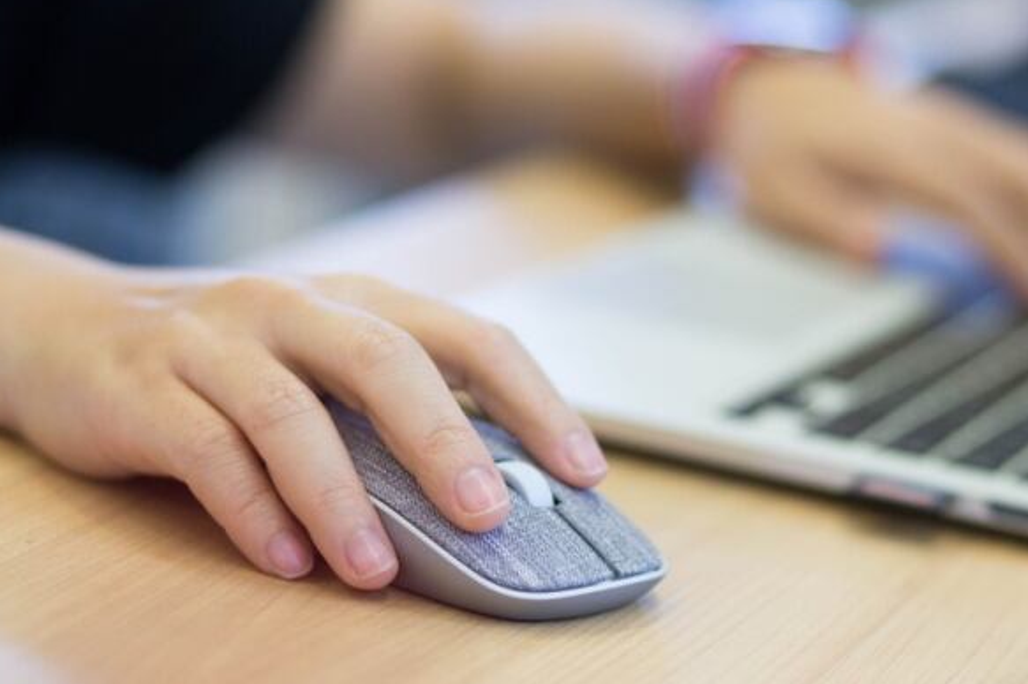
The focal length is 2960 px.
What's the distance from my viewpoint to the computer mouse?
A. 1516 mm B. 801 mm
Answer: B. 801 mm
